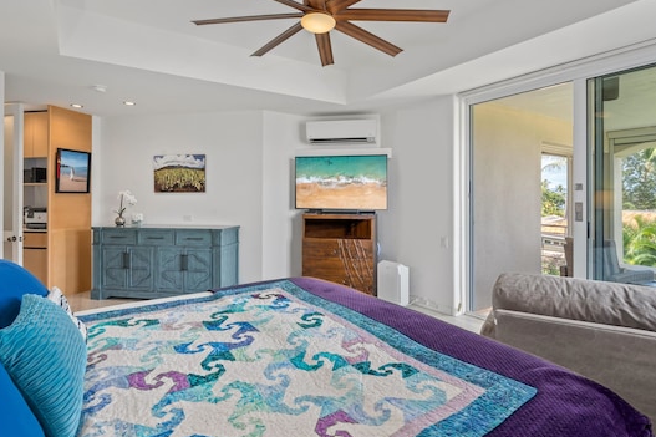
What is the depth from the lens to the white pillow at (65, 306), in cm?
143.1
